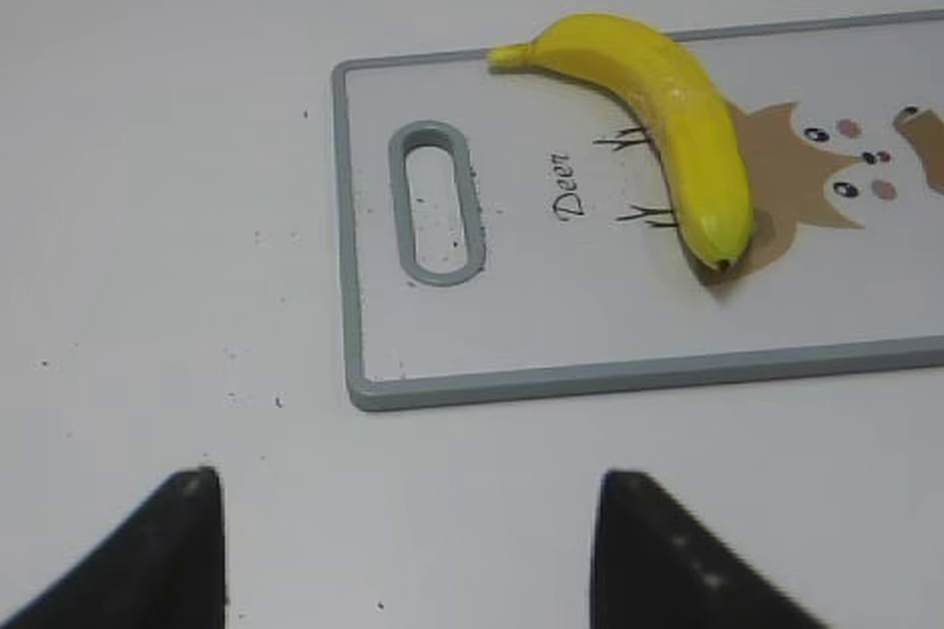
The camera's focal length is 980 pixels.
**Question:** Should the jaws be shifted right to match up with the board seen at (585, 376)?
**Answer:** yes

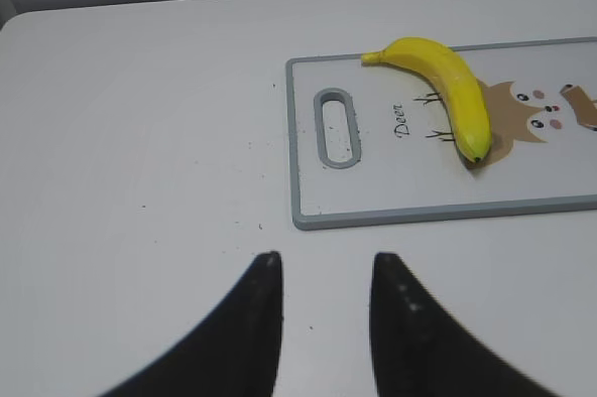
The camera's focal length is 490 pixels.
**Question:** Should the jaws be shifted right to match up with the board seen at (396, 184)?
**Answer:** yes

